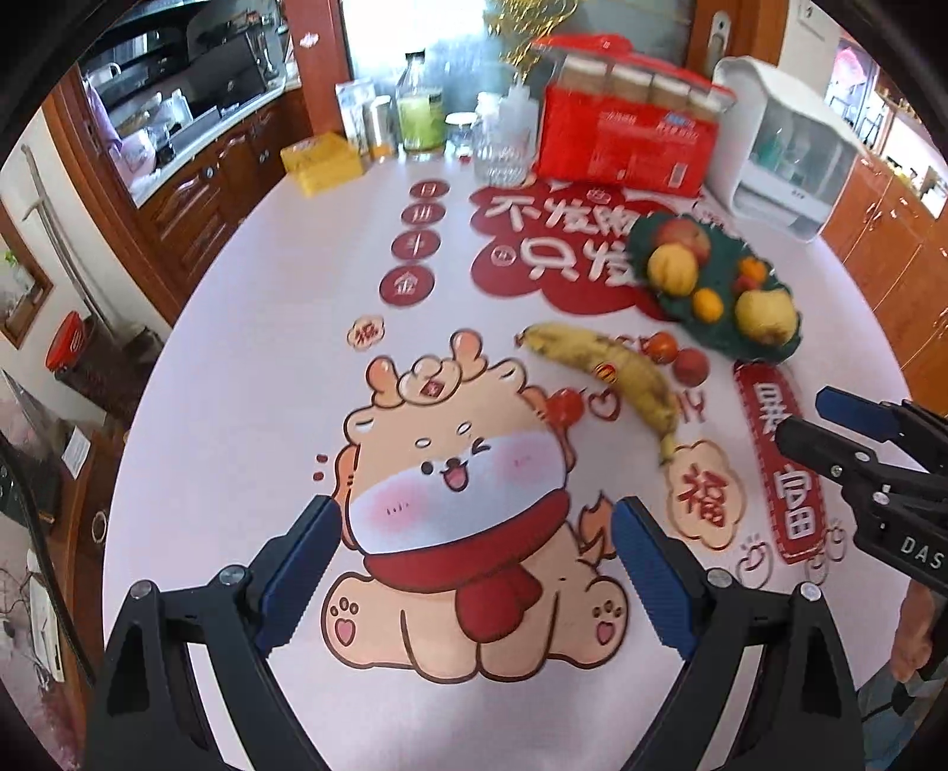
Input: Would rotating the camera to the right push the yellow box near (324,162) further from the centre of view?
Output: yes
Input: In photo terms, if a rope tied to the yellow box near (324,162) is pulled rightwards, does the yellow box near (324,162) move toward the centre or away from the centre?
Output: toward the centre
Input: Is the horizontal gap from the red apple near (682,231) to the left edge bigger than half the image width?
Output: yes
